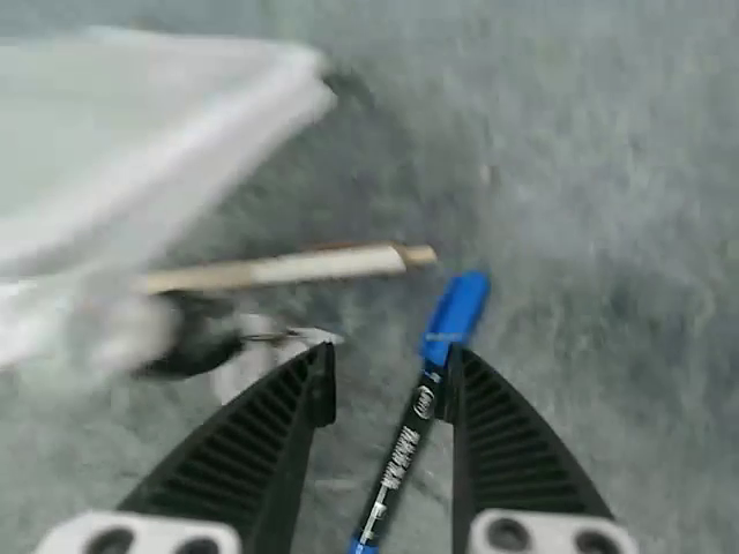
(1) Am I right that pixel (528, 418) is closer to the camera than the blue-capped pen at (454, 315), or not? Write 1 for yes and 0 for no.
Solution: 1
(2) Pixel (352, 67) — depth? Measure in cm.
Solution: About 24.7 cm from the camera.
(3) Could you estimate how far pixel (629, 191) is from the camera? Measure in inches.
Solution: It's 8.4 in away.
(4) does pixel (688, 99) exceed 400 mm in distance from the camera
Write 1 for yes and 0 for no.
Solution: 0
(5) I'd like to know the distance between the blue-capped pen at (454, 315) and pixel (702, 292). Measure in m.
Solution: It's about 0.095 m.
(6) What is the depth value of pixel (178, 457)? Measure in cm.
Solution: It's roughly 8.8 cm from the lens.
